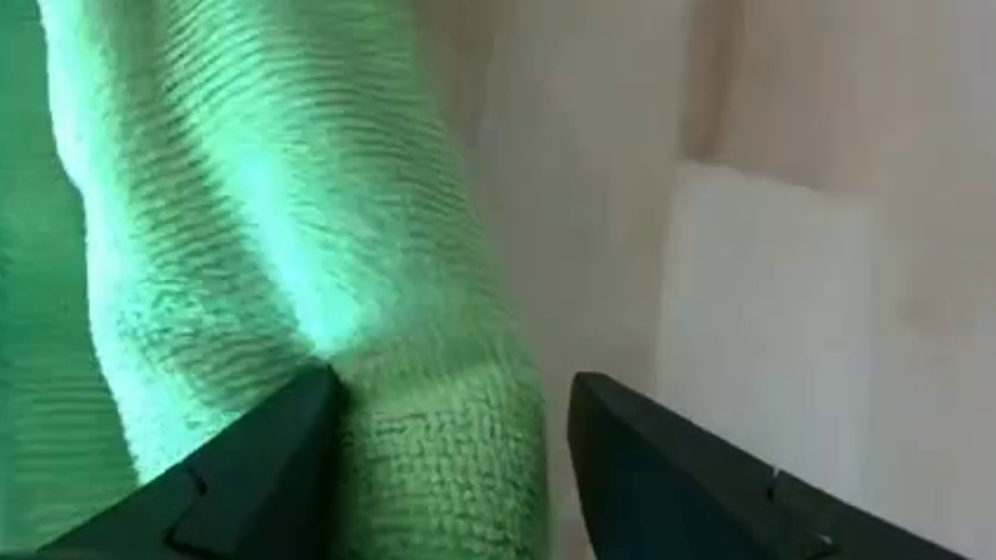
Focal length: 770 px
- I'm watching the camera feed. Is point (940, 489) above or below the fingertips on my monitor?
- Below
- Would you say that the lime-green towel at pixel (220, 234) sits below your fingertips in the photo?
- No
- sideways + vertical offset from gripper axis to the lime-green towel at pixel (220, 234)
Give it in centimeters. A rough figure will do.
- 4 cm left and 2 cm up
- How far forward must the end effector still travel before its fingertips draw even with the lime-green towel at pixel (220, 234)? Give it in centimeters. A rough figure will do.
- Around 1 cm
